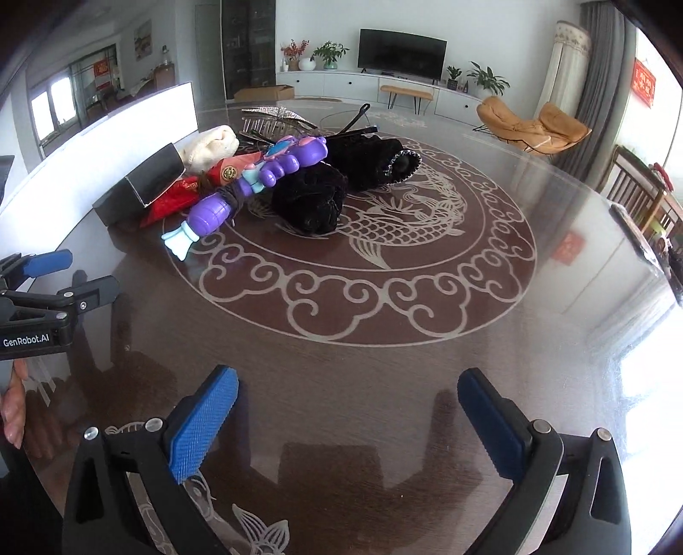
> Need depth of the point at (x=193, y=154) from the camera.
Close to 19.5cm.
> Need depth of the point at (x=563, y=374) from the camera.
Close to 11.9cm.
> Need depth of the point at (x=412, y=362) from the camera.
Close to 12.5cm.
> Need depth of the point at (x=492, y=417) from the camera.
Close to 7.4cm.
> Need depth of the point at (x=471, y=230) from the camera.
Close to 19.6cm.
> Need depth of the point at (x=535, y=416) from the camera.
Close to 10.5cm.
